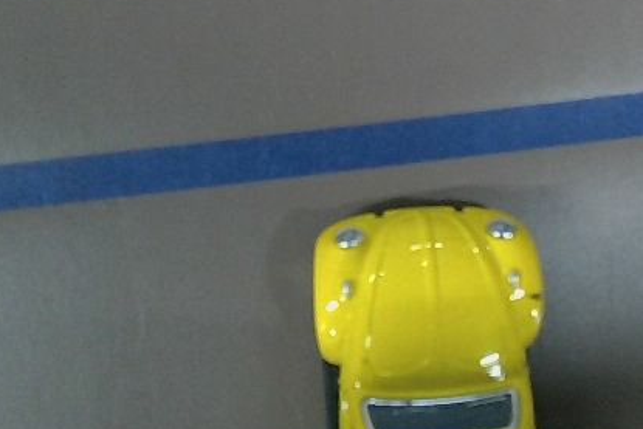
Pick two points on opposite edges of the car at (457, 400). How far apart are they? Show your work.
Actual size ≈ 3.9 cm
Edges: (336, 402), (533, 399)
Apparent size = √((533 - 336)² + (402 - 399)²) = 197 px
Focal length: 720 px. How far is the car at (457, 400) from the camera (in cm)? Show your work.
Depth = focal length · actual size / apparent size = 720 · 3.9 / 197 = 14.3 cm
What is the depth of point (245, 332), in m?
0.17
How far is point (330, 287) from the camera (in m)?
0.15
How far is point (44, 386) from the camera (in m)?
0.17
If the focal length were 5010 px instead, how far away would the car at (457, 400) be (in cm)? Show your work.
Depth = focal length · actual size / apparent size = 5010 · 3.9 / 197 = 99.2 cm
